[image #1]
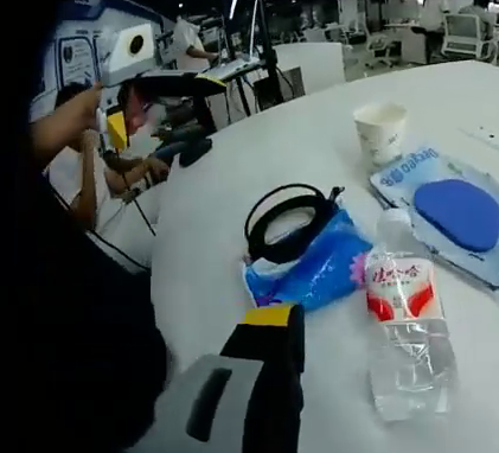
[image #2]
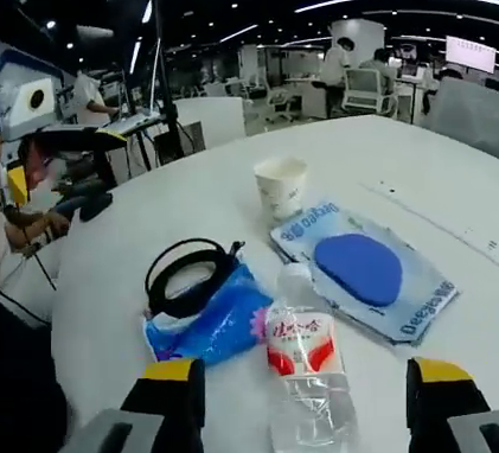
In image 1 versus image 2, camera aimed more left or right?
Left
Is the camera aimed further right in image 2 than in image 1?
Yes
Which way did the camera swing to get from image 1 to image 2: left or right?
Right
